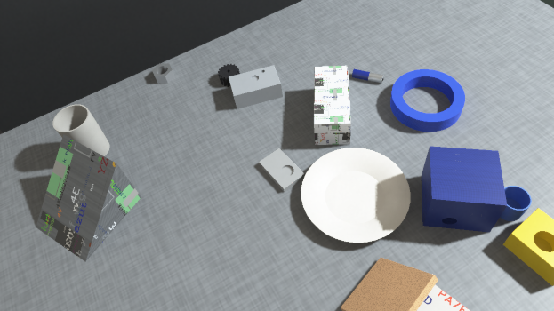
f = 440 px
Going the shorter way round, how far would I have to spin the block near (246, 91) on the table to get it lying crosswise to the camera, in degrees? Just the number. 15
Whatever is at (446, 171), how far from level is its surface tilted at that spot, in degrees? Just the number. 0
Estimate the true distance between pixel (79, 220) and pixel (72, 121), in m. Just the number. 0.163
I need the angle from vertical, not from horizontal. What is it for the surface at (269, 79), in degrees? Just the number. 90
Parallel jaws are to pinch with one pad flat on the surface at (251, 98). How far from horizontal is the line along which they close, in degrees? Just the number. 0
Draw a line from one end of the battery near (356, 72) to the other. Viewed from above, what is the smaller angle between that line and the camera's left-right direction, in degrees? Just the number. 22
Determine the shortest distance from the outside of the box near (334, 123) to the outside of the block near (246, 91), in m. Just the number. 0.054
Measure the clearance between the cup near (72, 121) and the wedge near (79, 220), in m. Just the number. 0.010
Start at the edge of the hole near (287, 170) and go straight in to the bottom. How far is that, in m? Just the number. 0.004
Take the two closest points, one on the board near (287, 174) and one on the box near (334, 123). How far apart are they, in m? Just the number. 0.047
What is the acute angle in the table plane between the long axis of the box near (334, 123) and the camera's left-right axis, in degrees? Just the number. 87
